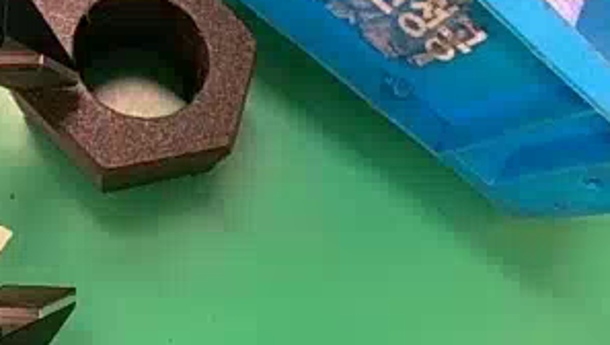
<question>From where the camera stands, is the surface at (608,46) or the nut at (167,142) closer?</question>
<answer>nut at (167,142)</answer>
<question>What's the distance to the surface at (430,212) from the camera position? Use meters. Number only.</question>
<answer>0.270</answer>
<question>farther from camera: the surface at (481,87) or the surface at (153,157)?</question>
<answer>surface at (481,87)</answer>
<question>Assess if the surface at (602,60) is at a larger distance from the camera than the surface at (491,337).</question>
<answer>no</answer>
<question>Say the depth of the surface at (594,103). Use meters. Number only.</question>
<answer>0.183</answer>
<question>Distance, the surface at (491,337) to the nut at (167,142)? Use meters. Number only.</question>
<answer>0.226</answer>
